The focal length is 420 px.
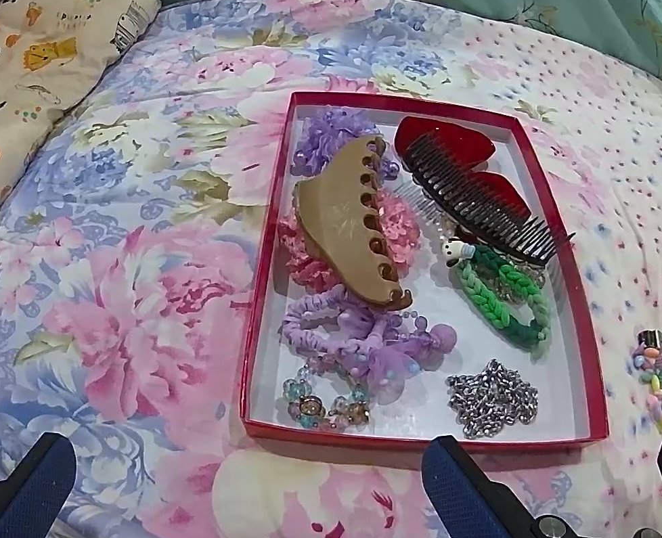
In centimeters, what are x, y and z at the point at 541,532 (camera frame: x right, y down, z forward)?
(4.7, 5.2, 6.7)

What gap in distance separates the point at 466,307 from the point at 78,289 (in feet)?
0.863

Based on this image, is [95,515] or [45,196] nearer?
[95,515]

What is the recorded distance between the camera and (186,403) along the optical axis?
212mm

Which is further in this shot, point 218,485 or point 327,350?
point 327,350

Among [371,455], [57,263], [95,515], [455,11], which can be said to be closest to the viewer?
[95,515]

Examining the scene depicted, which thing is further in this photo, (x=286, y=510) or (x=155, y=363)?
(x=155, y=363)

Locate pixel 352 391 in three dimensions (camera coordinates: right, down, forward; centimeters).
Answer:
(1.3, 6.7, 22.4)

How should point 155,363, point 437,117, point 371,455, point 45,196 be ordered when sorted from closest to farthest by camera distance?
1. point 371,455
2. point 155,363
3. point 45,196
4. point 437,117

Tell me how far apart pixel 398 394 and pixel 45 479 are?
0.188 m

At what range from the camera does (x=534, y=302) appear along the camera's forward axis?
246mm

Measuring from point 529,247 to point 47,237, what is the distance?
0.357 metres

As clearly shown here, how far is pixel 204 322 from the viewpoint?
0.244 metres

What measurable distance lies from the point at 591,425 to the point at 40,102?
566mm

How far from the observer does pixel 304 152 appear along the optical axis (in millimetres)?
316

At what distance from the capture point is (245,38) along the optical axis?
0.463 metres

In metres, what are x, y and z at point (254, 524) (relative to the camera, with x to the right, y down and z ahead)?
(-0.033, 0.124, 0.174)

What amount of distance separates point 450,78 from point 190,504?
47.5 cm

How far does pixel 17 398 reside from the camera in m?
0.200

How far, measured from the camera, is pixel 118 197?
0.301 metres

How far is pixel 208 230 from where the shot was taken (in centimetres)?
28.6

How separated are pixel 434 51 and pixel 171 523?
0.538m

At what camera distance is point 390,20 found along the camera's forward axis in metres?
0.460
